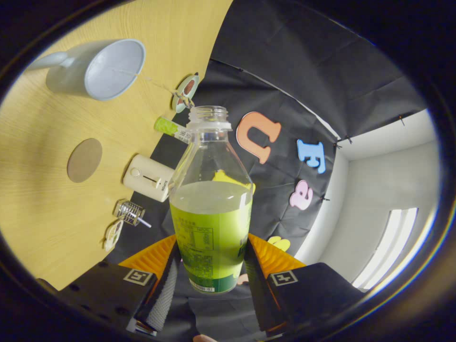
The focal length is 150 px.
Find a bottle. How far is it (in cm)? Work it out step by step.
Pixel: (211, 184)
Opposite edges: (169, 199), (251, 199)
Apparent span = 251 - 169 = 82 px
Real span: about 5.5 cm
Distance = focal length * real span / apparent span = 150 * 5.5 / 82 = 10.1 cm
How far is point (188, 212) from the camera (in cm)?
8.9
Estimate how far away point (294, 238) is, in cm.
103.5
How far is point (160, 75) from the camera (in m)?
0.370
